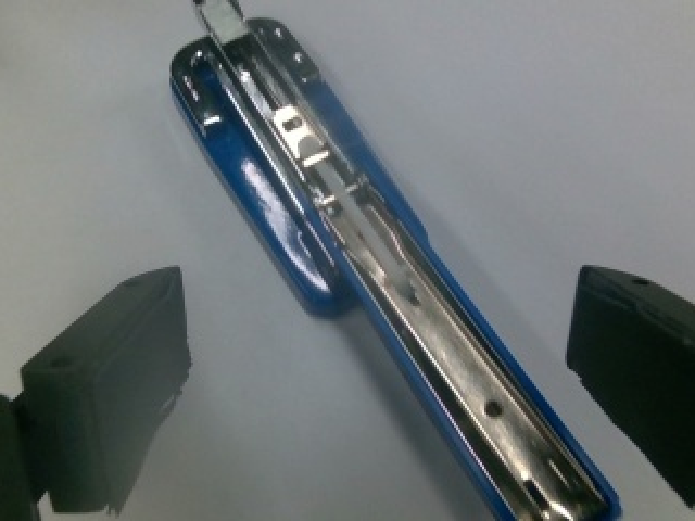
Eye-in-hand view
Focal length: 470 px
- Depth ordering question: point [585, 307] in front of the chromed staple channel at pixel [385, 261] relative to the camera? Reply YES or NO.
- YES
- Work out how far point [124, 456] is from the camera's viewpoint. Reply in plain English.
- In camera coordinates, point [124, 456] has a depth of 0.067 m.
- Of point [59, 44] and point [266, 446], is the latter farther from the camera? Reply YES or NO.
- NO
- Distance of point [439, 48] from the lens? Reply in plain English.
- The range from the camera to point [439, 48] is 0.209 m.
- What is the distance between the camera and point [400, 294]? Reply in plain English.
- Point [400, 294] lies at roughly 0.128 m from the camera.
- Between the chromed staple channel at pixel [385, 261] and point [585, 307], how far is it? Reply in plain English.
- Taking depth into account, point [585, 307] and the chromed staple channel at pixel [385, 261] are 0.055 m apart.
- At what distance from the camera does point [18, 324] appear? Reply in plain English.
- Point [18, 324] appears at a camera distance of 0.163 m.
